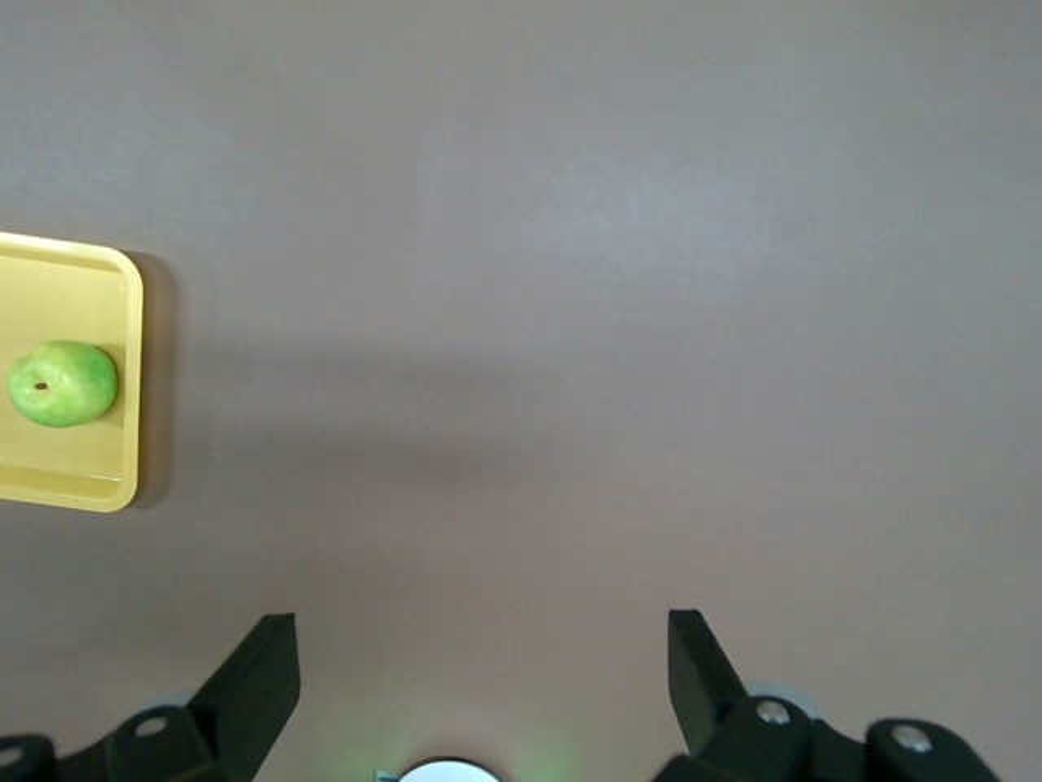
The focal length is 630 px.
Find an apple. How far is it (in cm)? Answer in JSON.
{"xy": [64, 383], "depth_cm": 56.7}
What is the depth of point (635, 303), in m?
0.605
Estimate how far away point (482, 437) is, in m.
0.634
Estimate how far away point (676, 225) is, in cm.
59.1
